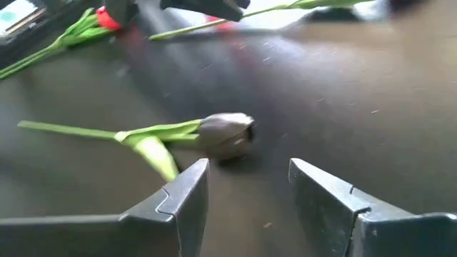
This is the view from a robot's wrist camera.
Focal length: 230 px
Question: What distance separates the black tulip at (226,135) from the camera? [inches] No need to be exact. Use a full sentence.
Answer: Measured from the camera, the black tulip at (226,135) is 7 inches away.

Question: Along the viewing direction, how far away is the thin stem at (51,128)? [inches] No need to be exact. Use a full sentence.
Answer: In this image, the depth of the thin stem at (51,128) is roughly 12 inches.

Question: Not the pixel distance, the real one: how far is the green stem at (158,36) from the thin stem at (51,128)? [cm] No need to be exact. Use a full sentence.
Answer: The distance of the green stem at (158,36) from the thin stem at (51,128) is about 19 centimeters.

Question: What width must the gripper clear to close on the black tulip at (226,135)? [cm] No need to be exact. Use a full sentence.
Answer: To fit around the black tulip at (226,135), the fingers should spread 4 centimeters.

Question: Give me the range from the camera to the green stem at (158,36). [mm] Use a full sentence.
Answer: In camera coordinates, the green stem at (158,36) has a depth of 340 millimeters.

